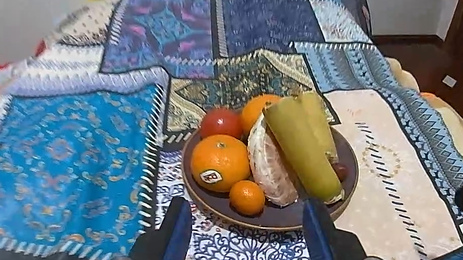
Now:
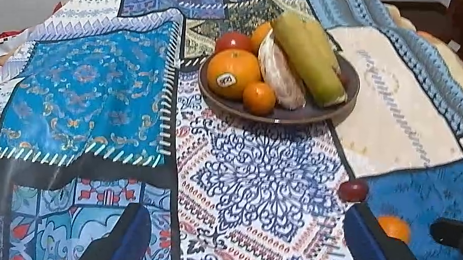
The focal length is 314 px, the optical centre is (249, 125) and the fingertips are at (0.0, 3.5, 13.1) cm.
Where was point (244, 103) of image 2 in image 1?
[230, 200]
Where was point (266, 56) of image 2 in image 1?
[256, 149]
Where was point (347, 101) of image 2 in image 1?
[344, 199]
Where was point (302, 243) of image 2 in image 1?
out of view
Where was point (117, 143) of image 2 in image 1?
[94, 240]
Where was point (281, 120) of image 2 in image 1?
[271, 227]
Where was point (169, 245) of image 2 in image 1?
out of view
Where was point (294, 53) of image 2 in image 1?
[288, 146]
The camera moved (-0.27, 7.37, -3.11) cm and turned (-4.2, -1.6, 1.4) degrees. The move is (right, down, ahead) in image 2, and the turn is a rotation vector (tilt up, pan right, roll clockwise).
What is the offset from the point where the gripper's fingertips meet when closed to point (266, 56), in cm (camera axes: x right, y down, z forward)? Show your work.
In image 1: (256, 149)
Lens distortion: small
Corrected for the turn = (256, 149) rotated by (4.2, 1.6, -1.4) degrees = (265, 126)
Shift in y = 126 - 56 = 70 px
Pixels from centre = 126 - 125 = 1 px
Depth = (focal length · move down - pixels from centre · move ahead) / shift = (314 · 7.37 - 1 · (-3.11)) / 70 = (2314.18 - (-3.11)) / 70 = 2317.29 / 70 = 33.1 cm
Right of the camera = (x - centre x) · depth / focal length = (266 - 249) · 33.1 / 314 = 1.8 cm
Down from the camera = (y - centre y) · depth / focal length = (56 - 125) · 33.1 / 314 = -7.3 cm
From the fingertips = (right, down, depth) - fingertips = (1.8, -7.3, 33.1) - (0.0, 3.5, 13.1) = (1.8, -10.8, 20.0) cm
Between the fingers? no
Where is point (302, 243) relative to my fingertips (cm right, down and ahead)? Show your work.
In image 1: out of view, so can't triangulate
Estimated depth ≈ 23.7 cm
Right of the camera ≈ 4.2 cm
Down from the camera ≈ 9.5 cm
From the fingertips = (right, down, depth) - fingertips = (4.2, 9.5, 23.7) - (0.0, 3.5, 13.1) = (4.2, 6.0, 10.6) cm
Between the fingers? no
